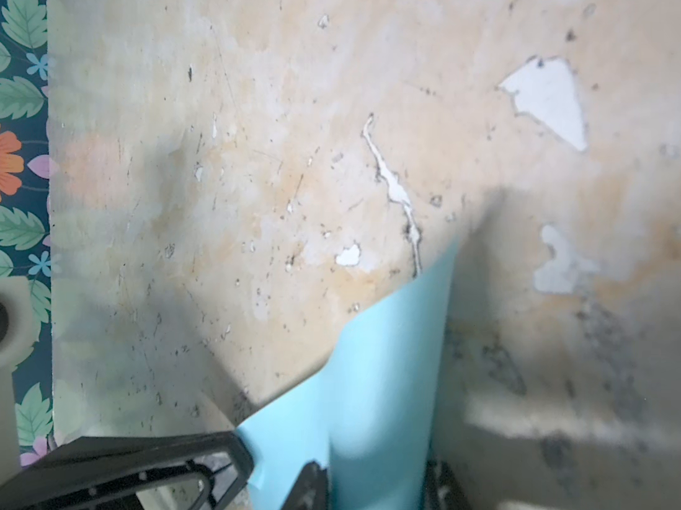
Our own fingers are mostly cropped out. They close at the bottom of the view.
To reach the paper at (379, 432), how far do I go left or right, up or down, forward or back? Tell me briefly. About 0.4 centimeters right, 1.1 centimeters up and 0.4 centimeters forward.
